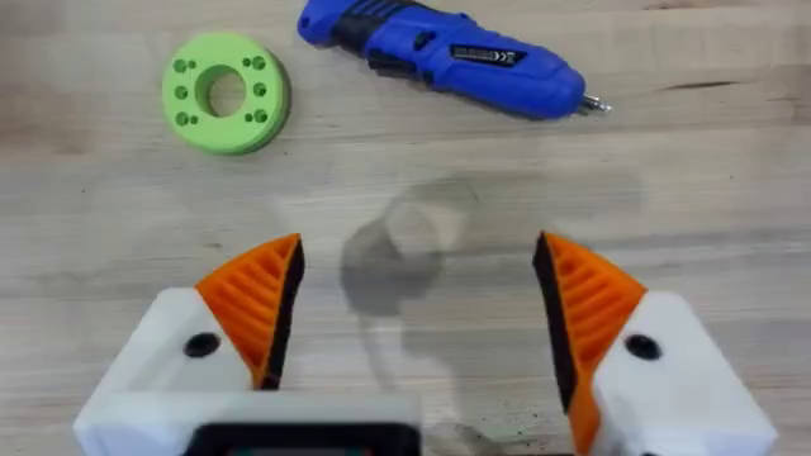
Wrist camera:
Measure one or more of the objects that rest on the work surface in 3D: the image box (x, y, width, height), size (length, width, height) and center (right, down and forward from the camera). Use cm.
green plastic ring: [162, 33, 128, 122]; [8.9, 8.6, 2.2]; [-13.1, -9.8, 34.6] cm

